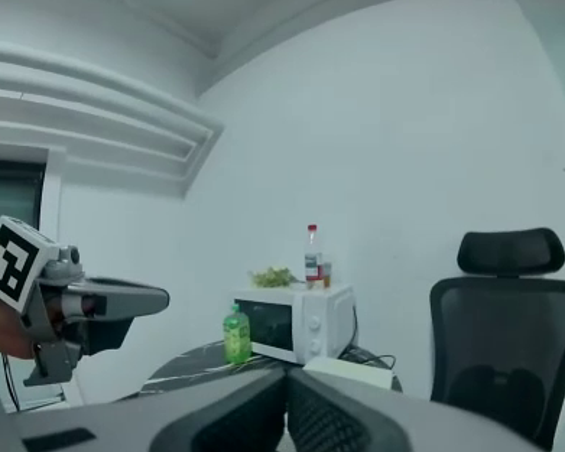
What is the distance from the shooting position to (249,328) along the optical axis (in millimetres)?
763

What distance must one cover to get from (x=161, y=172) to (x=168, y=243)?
0.583 meters

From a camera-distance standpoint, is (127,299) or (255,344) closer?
(127,299)

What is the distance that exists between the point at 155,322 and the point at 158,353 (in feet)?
0.805

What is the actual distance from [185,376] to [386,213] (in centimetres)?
98.4

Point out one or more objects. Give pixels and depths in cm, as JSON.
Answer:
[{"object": "folder", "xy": [348, 371], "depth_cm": 49.5}]

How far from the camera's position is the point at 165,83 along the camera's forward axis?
1582 mm

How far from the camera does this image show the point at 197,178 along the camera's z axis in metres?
1.674

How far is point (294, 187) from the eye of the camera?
1142mm

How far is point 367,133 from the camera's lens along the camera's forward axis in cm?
95.0

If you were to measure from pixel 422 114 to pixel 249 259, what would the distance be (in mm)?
1146

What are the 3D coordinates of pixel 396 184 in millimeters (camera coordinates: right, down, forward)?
(479, -188, 863)

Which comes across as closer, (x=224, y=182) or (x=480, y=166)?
(x=480, y=166)

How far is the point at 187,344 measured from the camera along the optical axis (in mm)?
1574

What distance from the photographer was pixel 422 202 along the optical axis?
2.615 ft

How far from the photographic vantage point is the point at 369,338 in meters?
0.830

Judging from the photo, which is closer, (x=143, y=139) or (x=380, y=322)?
(x=380, y=322)

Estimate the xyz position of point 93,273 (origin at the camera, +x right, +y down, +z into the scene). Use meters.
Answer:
(-1.246, 0.267, 1.156)
